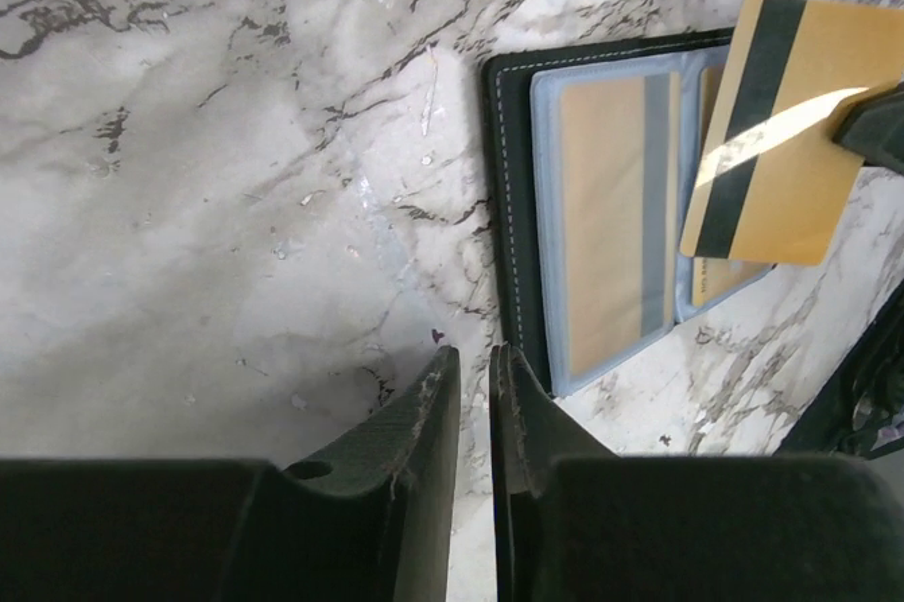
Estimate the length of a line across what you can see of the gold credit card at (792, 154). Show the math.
Physical span ≈ 8.4 cm
Edges: (762, 261), (835, 3)
Span in pixels = √((835 − 762)² + (261 − 3)²) = 268 px
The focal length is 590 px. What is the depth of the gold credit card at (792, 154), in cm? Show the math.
Depth = focal length × physical span ÷ span in pixels = 590 × 8.4 ÷ 268 = 18.5 cm
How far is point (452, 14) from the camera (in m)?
0.136
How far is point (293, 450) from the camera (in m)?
0.137
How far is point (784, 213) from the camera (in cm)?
20.0
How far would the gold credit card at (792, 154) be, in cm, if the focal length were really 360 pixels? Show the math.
Depth = focal length × physical span ÷ span in pixels = 360 × 8.4 ÷ 268 = 11.3 cm
